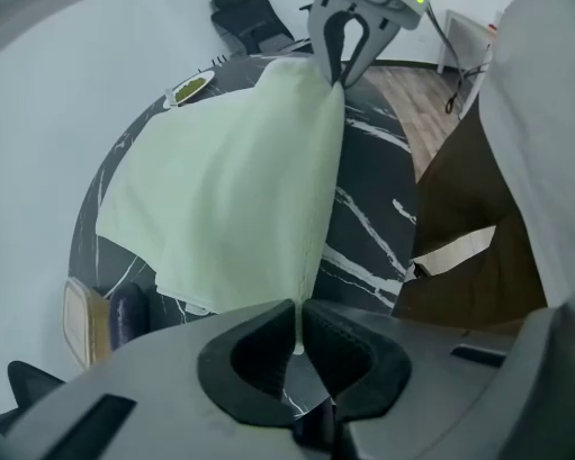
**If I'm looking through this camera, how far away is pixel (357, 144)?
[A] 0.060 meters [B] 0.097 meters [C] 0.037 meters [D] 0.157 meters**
[D] 0.157 meters

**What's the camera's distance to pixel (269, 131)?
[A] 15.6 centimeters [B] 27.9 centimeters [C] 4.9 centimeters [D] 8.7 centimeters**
[A] 15.6 centimeters

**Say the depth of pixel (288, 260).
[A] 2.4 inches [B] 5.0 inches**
[B] 5.0 inches

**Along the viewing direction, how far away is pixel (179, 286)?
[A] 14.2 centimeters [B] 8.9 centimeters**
[A] 14.2 centimeters

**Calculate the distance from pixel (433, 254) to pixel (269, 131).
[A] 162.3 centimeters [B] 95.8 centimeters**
[B] 95.8 centimeters

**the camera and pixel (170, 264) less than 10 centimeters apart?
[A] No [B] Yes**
[A] No

